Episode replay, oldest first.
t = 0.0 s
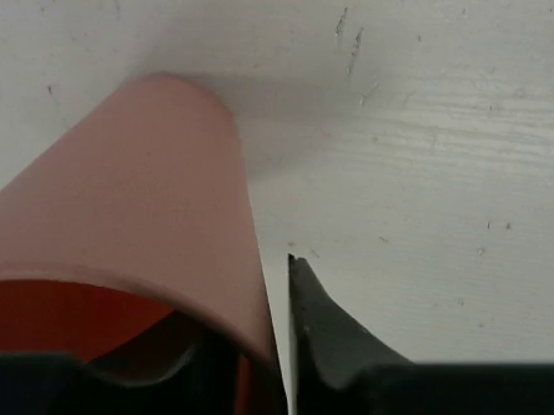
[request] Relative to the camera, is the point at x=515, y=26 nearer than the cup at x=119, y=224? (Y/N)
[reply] N
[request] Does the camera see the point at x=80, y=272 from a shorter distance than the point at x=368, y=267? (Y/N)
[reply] Y
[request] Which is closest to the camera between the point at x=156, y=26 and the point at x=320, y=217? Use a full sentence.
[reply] Comparing the point at x=156, y=26 and the point at x=320, y=217, the smaller distance from the camera belongs to the point at x=156, y=26.
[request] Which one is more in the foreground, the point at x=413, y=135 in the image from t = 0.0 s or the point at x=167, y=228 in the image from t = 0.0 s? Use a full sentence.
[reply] Of the point at x=413, y=135 in the image from t = 0.0 s and the point at x=167, y=228 in the image from t = 0.0 s, the lower depth value goes to the point at x=167, y=228 in the image from t = 0.0 s.
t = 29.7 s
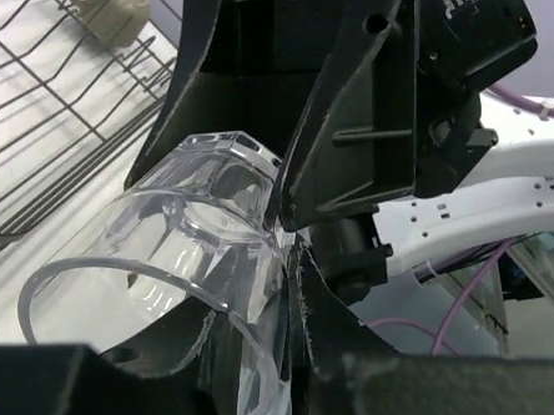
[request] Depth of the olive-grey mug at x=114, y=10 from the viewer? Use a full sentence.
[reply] Seen from the camera, the olive-grey mug at x=114, y=10 lies at a depth of 51.4 cm.
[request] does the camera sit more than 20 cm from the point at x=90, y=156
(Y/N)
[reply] Y
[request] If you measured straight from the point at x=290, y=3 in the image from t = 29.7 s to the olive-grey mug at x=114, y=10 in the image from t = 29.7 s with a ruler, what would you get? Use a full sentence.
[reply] The actual distance between the point at x=290, y=3 in the image from t = 29.7 s and the olive-grey mug at x=114, y=10 in the image from t = 29.7 s is close to 38.4 cm.
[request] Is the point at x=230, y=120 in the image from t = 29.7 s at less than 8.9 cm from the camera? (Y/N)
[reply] N
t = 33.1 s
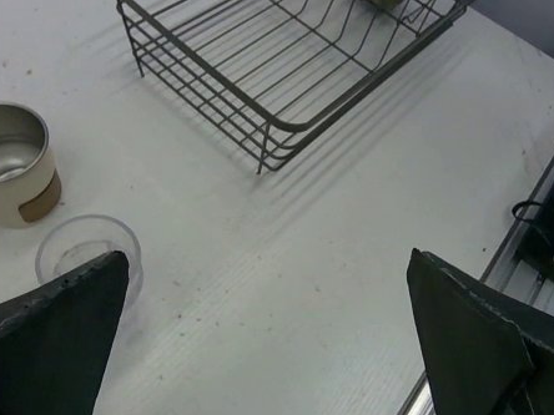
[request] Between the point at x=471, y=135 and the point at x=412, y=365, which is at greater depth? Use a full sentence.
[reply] Between the point at x=412, y=365 and the point at x=471, y=135, the one that lies farther from the camera is the point at x=471, y=135.
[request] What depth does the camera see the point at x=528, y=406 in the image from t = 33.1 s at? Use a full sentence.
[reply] The z-distance from the camera to the point at x=528, y=406 in the image from t = 33.1 s is 8.3 cm.
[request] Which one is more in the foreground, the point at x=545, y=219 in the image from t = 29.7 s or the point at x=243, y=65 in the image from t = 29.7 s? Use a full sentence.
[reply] Of the point at x=243, y=65 in the image from t = 29.7 s and the point at x=545, y=219 in the image from t = 29.7 s, the one nearer the lens is the point at x=243, y=65 in the image from t = 29.7 s.
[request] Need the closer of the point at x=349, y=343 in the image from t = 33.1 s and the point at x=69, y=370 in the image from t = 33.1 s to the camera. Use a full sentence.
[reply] Measured from the camera, the closer of the point at x=349, y=343 in the image from t = 33.1 s and the point at x=69, y=370 in the image from t = 33.1 s is the point at x=69, y=370 in the image from t = 33.1 s.
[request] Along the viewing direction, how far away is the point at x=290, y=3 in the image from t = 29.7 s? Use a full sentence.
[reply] Looking through the camera, the point at x=290, y=3 in the image from t = 29.7 s is about 19.7 cm away.
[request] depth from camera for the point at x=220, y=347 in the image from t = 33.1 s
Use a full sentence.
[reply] The scene depth at the point at x=220, y=347 in the image from t = 33.1 s is 40.1 cm.
